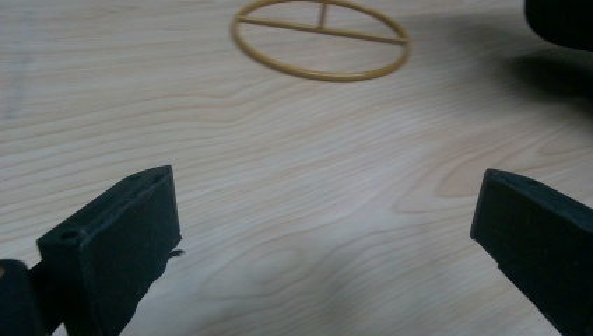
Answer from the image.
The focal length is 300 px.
From the camera, how far is the spot at (354, 303)? Round it. Answer in a sentence.
The camera's distance to the spot at (354, 303) comes out to 12 cm.
Tell me if the spot at (425, 242) is nearer to the camera than 22 cm. (Y/N)
Y
What's the distance from my viewpoint to the spot at (197, 206)? Round it. Answer in a sentence.
Seen from the camera, the spot at (197, 206) lies at a depth of 14 cm.
Depth of the spot at (60, 184) from the viewer? Round it. Answer in a sentence.
The range from the camera to the spot at (60, 184) is 15 cm.
What's the range from the camera to the spot at (326, 319)? Round it. Answer in a sentence.
The scene depth at the spot at (326, 319) is 12 cm.
What depth does the camera see the spot at (560, 88) at? Round it. Answer in a sentence.
The estimated depth of the spot at (560, 88) from the camera is 25 cm.
